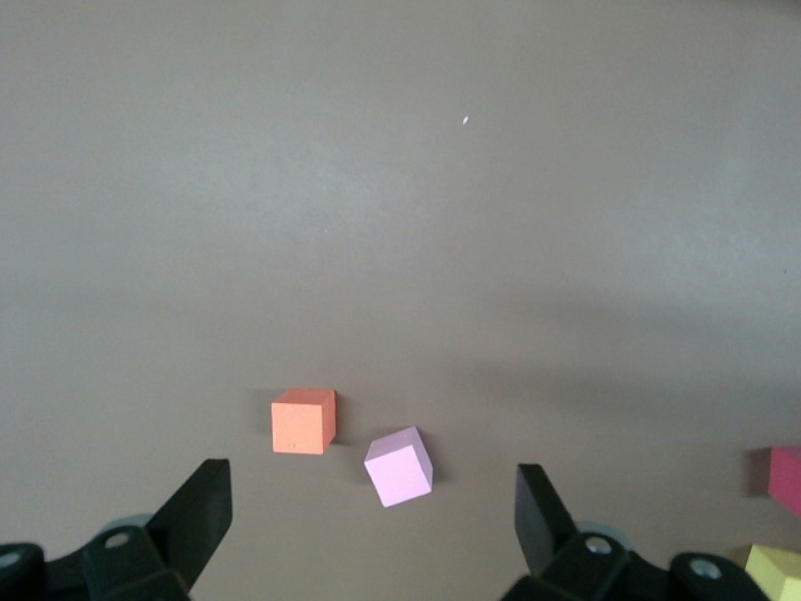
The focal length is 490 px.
Is a finger opening of 10 centimeters wide enough for the light purple block at x=396, y=462?
Answer: Yes
I'm trying to figure out the layout here. Is the yellow block at x=774, y=569 on the left or the right of the light purple block at x=396, y=462 in the photo?
Answer: right
Does the yellow block at x=774, y=569 need to move down or up in the image so that it reaches the orange block at x=304, y=412?
Answer: up
In camera-relative terms, what left/right, up/down and forward/back movement carries the orange block at x=304, y=412 to the position of the pink block at x=782, y=466? Answer in cm.
Answer: right by 55.0, then down by 6.3, then back by 0.2
In terms of width, is the orange block at x=304, y=412 larger than 20 centimeters?
Answer: No
To place the light purple block at x=396, y=462 at the yellow block at x=774, y=569, would a person move it down or up in the picture?
Answer: down
